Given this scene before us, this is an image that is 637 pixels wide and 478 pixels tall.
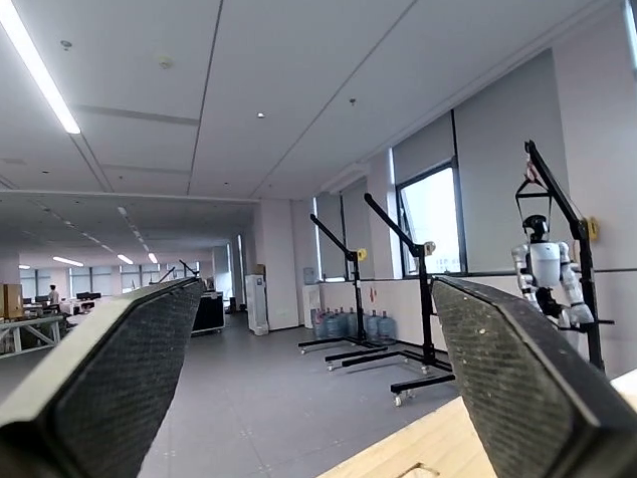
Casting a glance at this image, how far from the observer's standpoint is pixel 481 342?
7.4cm

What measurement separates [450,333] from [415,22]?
109.11 inches

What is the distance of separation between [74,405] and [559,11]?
3167 mm

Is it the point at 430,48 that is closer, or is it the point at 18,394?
the point at 18,394

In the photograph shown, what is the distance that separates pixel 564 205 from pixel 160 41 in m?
3.020

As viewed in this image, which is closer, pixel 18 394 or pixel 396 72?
pixel 18 394

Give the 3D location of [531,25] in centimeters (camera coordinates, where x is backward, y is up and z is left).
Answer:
(-231.2, 154.7, -154.6)

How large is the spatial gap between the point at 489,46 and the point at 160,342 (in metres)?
3.199

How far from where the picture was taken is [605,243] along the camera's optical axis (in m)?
2.181

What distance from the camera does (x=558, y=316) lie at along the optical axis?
5.960 feet

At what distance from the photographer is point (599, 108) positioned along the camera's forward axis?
7.285ft

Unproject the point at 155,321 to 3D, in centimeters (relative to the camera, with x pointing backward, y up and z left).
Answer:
(-7.8, -2.2, 4.3)

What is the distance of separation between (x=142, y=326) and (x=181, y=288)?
0.017 metres

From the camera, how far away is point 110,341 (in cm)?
6.5

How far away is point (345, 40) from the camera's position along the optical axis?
2.427m

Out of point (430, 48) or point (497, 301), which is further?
point (430, 48)

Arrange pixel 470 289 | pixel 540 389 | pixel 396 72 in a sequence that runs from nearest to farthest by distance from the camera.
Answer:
pixel 540 389, pixel 470 289, pixel 396 72

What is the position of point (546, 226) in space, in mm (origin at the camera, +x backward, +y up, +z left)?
(-1881, 74, -1397)

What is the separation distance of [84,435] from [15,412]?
0.018 metres

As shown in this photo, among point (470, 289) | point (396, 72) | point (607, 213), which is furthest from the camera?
point (396, 72)

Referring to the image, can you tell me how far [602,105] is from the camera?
2.203 metres

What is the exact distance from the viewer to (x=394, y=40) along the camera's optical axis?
2441mm

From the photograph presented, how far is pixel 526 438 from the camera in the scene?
62mm
